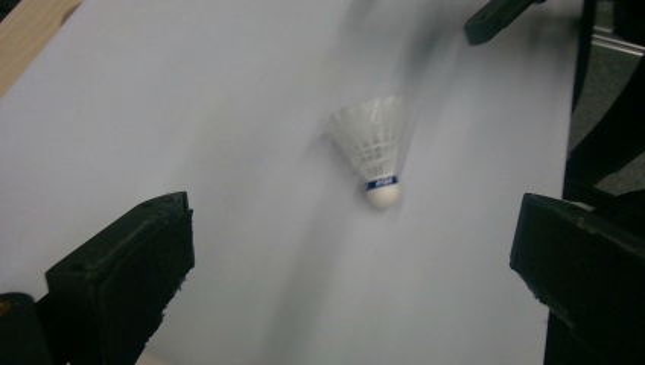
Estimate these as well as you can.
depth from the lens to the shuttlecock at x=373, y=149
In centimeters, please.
24.2 centimeters

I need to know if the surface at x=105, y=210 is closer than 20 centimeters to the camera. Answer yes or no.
No

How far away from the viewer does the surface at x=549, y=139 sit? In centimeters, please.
28.4 centimeters

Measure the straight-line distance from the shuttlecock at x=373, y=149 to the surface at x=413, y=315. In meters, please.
0.123 meters

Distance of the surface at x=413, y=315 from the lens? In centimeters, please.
23.5 centimeters

